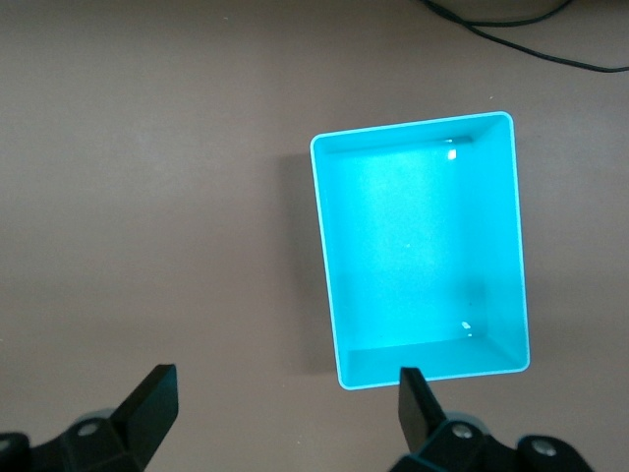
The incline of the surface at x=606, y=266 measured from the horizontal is 0°.
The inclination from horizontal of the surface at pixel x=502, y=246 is 85°.
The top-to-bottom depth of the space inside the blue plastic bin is 100 mm.
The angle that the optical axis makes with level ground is 84°.
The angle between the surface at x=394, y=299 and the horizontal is 0°.
